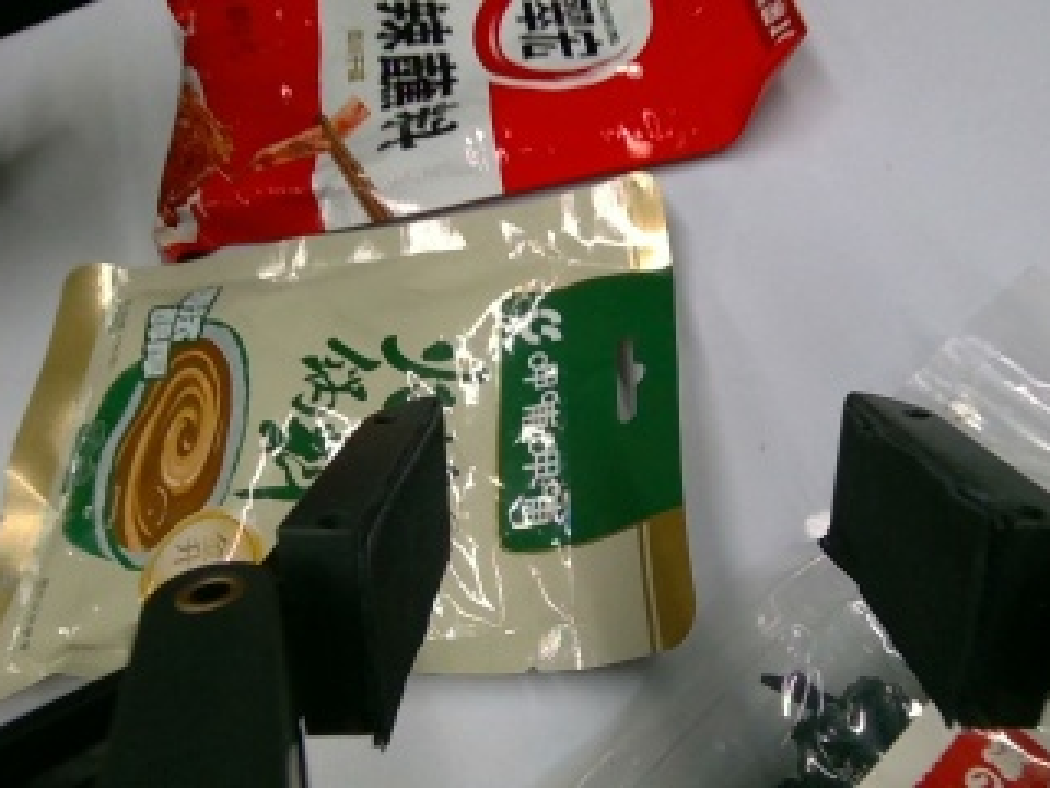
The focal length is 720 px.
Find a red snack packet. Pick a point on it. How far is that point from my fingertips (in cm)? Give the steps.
Where the fingertips would meet: at (636, 435), depth: about 11.2 cm
Red snack packet: at (378, 109), depth: about 24.1 cm
Ahead = object depth - fingertip depth = 24.1 - 11.2 = 12.9 cm
Right of the fingertips: about -7.7 cm
Down from the fingertips: about -10.3 cm
Straight-line distance = sqrt(ahead^2 + right^2 + down^2) = sqrt(12.9^2 + (-7.7)^2 + (-10.3)^2) = 18.2 cm
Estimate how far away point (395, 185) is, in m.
0.219
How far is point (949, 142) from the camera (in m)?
0.203
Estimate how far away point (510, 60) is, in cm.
24.3
